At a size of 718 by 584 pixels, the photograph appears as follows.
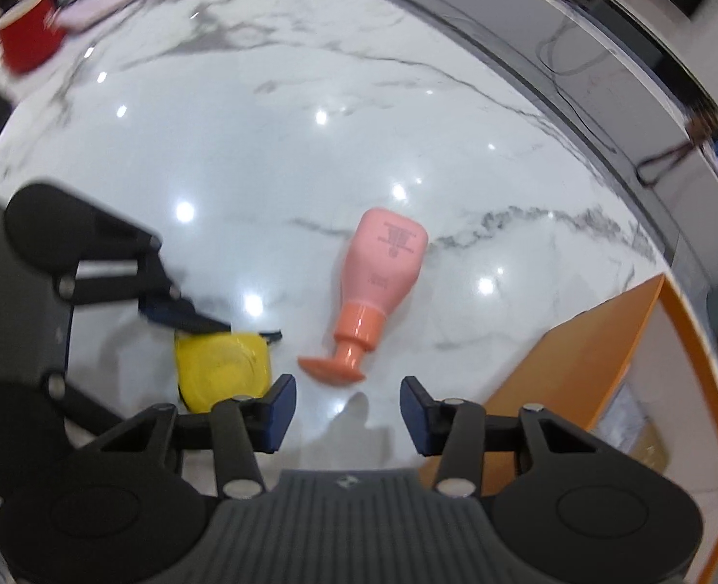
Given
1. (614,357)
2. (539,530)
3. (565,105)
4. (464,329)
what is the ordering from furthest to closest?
(565,105) > (464,329) > (614,357) > (539,530)

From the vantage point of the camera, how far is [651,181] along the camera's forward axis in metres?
1.092

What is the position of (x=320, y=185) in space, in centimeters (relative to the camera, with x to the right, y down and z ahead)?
(-2.8, -7.9, 26.2)

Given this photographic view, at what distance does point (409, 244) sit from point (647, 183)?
1.518 m

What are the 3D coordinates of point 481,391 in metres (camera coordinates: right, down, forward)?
(0.083, 0.067, 0.231)

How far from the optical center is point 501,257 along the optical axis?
274 mm

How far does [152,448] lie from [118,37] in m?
0.495

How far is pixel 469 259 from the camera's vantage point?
0.872ft

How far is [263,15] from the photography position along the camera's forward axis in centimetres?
34.2

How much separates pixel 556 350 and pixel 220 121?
30.7 centimetres

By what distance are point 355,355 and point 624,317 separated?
0.494 ft

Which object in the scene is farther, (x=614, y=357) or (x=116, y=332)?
(x=116, y=332)

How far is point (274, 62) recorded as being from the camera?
307 millimetres

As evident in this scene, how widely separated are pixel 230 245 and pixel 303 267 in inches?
2.03

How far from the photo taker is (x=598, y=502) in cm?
4.6

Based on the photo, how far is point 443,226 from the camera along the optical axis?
0.272 m

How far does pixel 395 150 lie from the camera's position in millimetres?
291

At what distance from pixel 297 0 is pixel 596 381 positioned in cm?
52.7

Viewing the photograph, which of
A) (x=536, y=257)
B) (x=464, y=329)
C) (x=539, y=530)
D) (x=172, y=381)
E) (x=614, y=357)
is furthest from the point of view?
(x=536, y=257)

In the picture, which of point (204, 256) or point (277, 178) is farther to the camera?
point (277, 178)

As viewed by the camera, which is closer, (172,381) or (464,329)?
(172,381)

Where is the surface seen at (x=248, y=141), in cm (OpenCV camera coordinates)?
(-8.7, -12.0, 26.5)

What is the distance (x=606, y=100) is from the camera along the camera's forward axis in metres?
1.066
